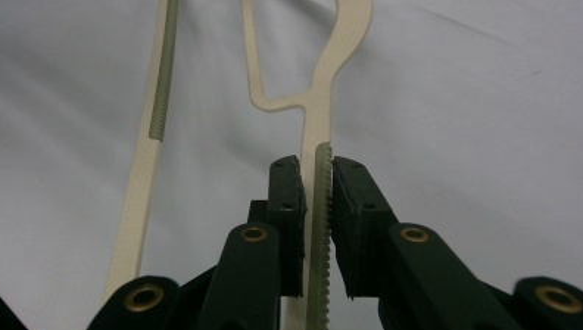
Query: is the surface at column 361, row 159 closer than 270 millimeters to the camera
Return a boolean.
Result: true
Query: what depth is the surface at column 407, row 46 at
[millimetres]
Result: 204
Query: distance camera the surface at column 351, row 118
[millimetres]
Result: 186
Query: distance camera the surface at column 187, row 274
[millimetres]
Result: 157
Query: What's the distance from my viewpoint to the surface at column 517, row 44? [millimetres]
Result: 198
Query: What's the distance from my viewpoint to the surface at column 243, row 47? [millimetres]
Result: 212
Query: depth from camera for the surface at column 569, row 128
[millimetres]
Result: 174
